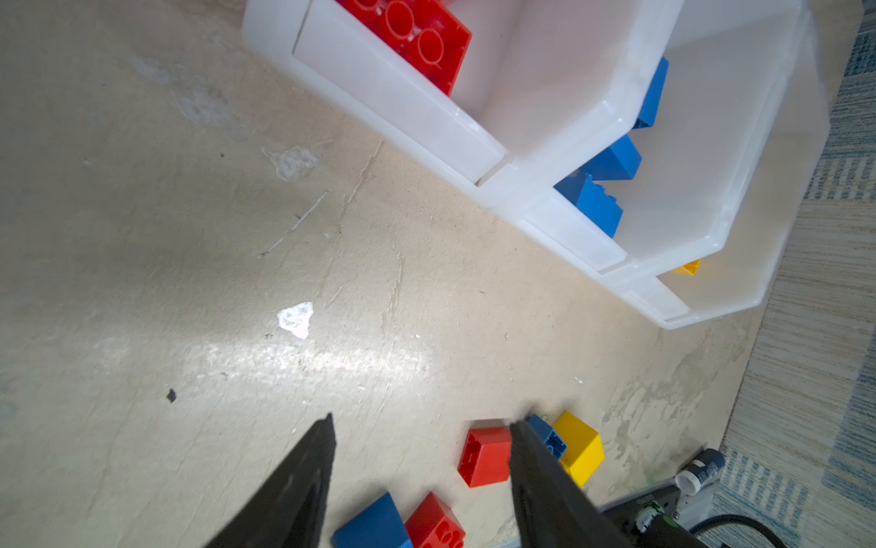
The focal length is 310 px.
Which direction, left or right, should a viewer glance to move from the small red lego at [485, 459] over to the blue brick at [649, 120] in this picture?
right
To tow the yellow brick at [582, 459] further from the centre of the photo, which side of it should the rope be tied to, right or left?
right
Suppose each object is pasted where the other one was. Is the yellow brick at [582, 459] now to the left or right of the blue lego at [375, 529]?
left
Between the claim that the small red lego at [485, 459] is further left than the blue brick at [649, 120] and the claim that the blue brick at [649, 120] is further left than the small red lego at [485, 459], which is mistaken, the second claim or the first claim?
the second claim
